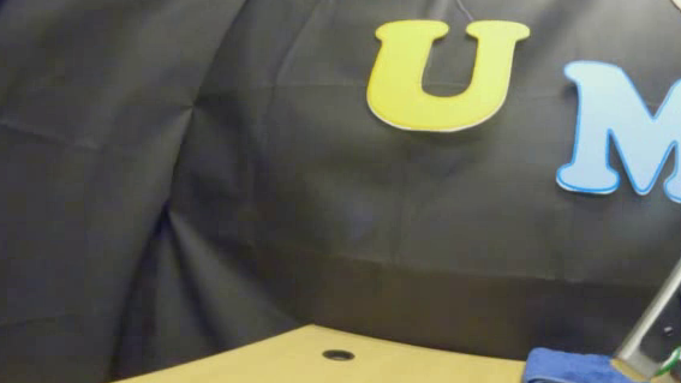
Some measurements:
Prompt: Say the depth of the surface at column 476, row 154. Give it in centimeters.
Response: 72.0 centimeters

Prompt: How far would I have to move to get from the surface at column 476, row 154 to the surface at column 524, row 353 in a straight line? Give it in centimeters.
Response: 46.4 centimeters

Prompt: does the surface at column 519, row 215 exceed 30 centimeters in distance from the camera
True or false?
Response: True

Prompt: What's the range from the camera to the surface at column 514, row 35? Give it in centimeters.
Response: 75.5 centimeters

